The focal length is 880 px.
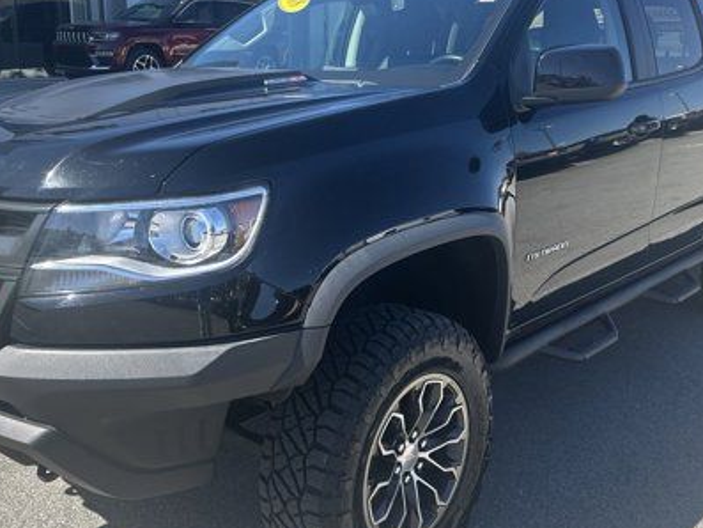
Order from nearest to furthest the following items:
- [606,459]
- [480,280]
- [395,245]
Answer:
[395,245]
[480,280]
[606,459]

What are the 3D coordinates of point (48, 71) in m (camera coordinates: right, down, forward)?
(-6.72, -4.26, 19.25)

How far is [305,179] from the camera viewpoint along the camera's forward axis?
219 cm

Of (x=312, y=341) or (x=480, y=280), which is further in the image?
(x=480, y=280)

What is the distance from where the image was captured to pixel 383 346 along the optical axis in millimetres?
2377

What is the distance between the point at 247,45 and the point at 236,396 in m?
2.23

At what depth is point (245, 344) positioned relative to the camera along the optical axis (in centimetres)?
205

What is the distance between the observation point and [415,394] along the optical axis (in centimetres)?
256

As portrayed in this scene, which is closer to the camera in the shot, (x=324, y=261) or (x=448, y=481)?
(x=324, y=261)

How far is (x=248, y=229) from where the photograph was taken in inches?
82.0

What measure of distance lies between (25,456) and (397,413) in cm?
101

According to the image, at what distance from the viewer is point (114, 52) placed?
14812 mm

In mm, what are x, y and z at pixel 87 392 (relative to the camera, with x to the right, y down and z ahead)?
(-600, 292, 1994)

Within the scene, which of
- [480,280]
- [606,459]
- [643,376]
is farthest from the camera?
[643,376]

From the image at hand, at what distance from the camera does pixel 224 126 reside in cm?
229

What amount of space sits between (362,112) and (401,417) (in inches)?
34.3

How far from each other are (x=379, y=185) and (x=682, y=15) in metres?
2.82

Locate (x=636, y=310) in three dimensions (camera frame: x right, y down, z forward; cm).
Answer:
(169, 28, 529)

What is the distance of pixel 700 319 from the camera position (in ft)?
16.9

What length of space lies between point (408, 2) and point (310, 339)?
1823 mm

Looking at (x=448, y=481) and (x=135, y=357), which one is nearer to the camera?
(x=135, y=357)

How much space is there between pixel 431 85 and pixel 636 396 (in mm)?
1996

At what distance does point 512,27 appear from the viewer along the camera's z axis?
3.04 meters
